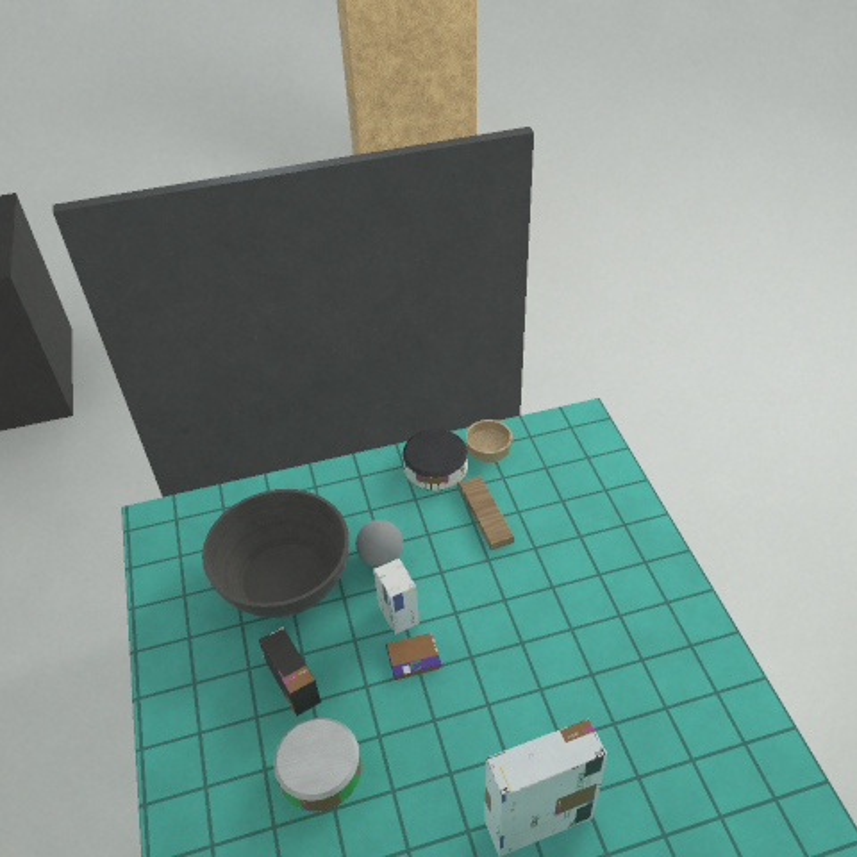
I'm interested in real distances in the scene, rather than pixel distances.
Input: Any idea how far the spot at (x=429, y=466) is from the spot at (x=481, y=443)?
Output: 10.1 cm
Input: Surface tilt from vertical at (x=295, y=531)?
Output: 35°
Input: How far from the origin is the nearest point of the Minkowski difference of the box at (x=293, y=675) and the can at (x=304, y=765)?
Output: 2.4 cm
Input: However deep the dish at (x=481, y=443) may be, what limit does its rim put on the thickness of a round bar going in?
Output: 5.7 cm
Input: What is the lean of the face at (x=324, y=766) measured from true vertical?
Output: 90°
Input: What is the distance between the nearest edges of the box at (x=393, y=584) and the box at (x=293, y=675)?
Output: 10.8 cm
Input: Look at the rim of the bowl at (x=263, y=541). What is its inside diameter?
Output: 15.7 cm
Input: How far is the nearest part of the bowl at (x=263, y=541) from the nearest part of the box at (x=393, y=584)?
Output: 3.7 cm
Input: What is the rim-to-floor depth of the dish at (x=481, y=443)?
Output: 1.5 cm
